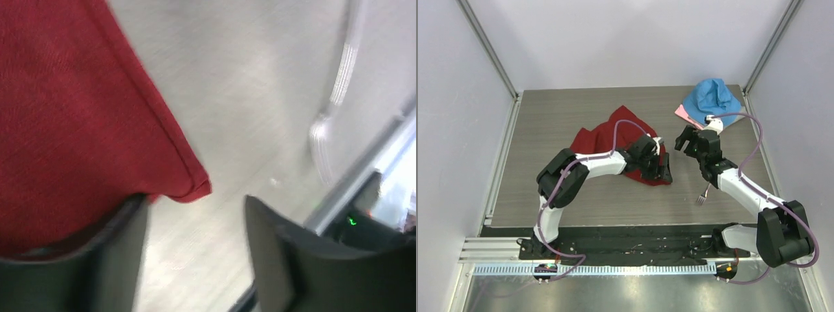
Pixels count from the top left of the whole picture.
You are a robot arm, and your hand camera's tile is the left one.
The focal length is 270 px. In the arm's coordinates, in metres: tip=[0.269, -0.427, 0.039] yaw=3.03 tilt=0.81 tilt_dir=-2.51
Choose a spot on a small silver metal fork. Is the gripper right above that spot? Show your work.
Small silver metal fork: at (332, 103)
Going straight down, the gripper lands at: (181, 191)
Error right in the picture ≈ 0.176 m
Error up in the picture ≈ 0.036 m
Picture right, in the arm's axes = (cos(yaw), sin(yaw)) = (cos(3.03), sin(3.03)) = (-0.994, 0.111)
Picture up, in the arm's axes = (-sin(yaw), cos(yaw)) = (-0.111, -0.994)
Move = error right · picture right + error up · picture up = 0.176 · (-0.994, 0.111) + 0.036 · (-0.111, -0.994) = (-0.179, -0.016) m
Target = tip + move = (0.269, -0.427) + (-0.179, -0.016) = (0.090, -0.443) m
Distance to move = √((-0.179)² + (-0.016)²) = 0.180 m
Lined up (within 0.02 m)? 0.180 ≥ 0.02, so no
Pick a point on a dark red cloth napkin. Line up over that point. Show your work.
Dark red cloth napkin: at (64, 124)
Going straight down, the gripper lands at: (181, 191)
Error right in the picture ≈ -0.057 m
Error up in the picture ≈ 0.047 m
Picture right, in the arm's axes = (cos(yaw), sin(yaw)) = (cos(3.03), sin(3.03)) = (-0.994, 0.111)
Picture up, in the arm's axes = (-sin(yaw), cos(yaw)) = (-0.111, -0.994)
Move = error right · picture right + error up · picture up = -0.057 · (-0.994, 0.111) + 0.047 · (-0.111, -0.994) = (0.051, -0.053) m
Target = tip + move = (0.269, -0.427) + (0.051, -0.053) = (0.320, -0.480) m
Distance to move = √(0.051² + (-0.053)²) = 0.074 m
Lined up before moving (within 0.02 m)? 0.074 ≥ 0.02, so no
